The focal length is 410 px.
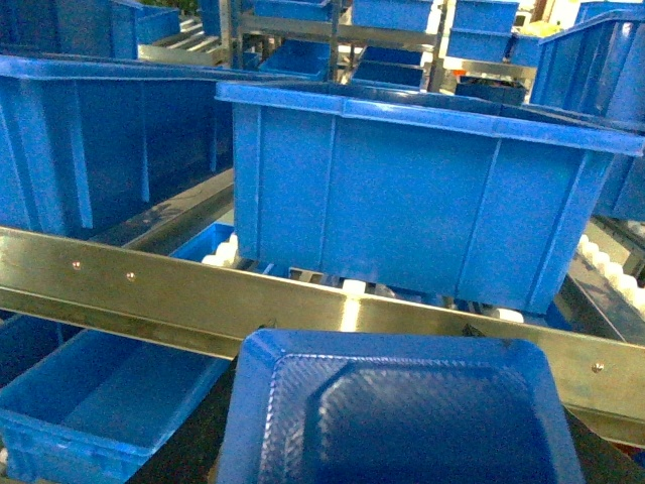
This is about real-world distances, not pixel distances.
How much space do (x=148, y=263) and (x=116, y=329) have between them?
83 mm

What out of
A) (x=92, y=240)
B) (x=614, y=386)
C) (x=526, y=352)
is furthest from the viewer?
(x=92, y=240)

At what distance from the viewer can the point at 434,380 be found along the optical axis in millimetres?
71

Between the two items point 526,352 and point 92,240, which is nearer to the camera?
point 526,352

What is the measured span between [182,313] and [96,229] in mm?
140

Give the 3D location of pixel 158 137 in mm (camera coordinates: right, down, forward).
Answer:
(-203, -135, 477)

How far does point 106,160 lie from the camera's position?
0.404 meters

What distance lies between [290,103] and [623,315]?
36.0 cm

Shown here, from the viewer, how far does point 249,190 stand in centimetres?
38.4

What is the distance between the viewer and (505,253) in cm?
36.3

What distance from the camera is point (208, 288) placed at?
1.170ft

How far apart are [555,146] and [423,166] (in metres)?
0.102

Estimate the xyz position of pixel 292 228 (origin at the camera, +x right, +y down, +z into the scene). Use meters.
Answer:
(-0.037, -0.023, 0.389)

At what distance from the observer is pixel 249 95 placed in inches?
13.15

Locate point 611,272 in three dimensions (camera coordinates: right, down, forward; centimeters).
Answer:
(36.6, 2.7, 53.0)

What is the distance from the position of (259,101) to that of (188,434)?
1.006ft

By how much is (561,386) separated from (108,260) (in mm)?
407

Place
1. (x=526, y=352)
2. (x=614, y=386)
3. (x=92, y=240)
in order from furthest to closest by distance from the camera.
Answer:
(x=92, y=240) > (x=614, y=386) > (x=526, y=352)

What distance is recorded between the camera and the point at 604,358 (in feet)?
1.055

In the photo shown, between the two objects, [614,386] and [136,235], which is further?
[136,235]

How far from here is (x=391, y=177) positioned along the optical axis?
0.352m

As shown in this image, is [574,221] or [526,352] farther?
[574,221]

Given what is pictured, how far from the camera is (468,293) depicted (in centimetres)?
38.2
